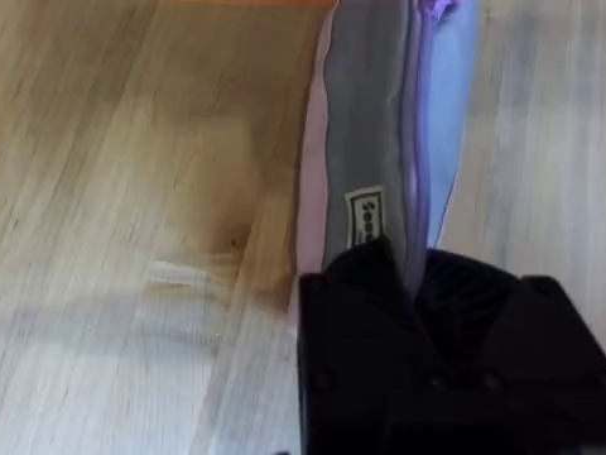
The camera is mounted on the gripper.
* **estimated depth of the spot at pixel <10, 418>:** 21 cm.
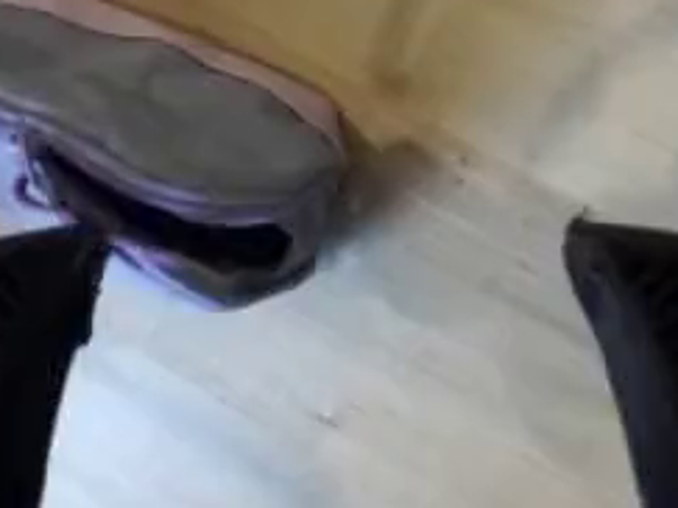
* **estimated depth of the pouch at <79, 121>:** 31 cm.
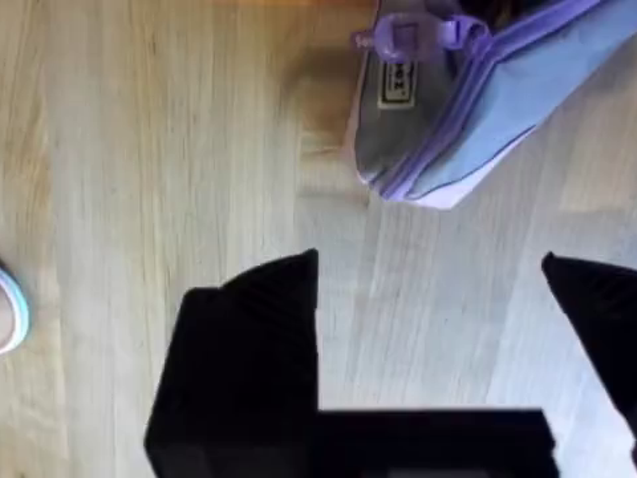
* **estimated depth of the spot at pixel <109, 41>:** 31 cm.
